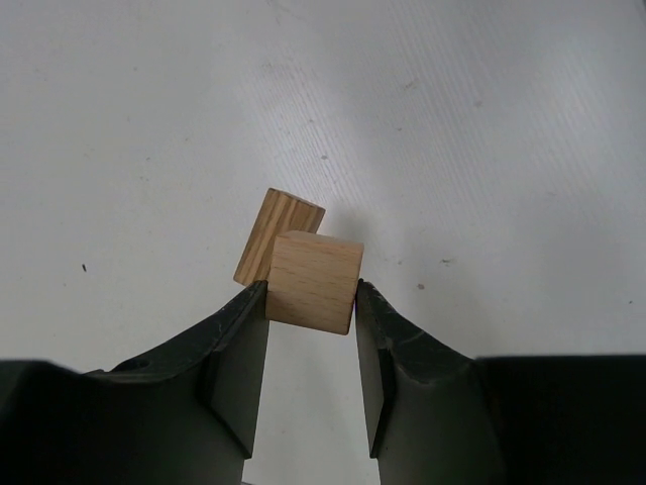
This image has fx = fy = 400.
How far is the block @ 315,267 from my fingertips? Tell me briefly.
I'd put it at 0.8 inches.
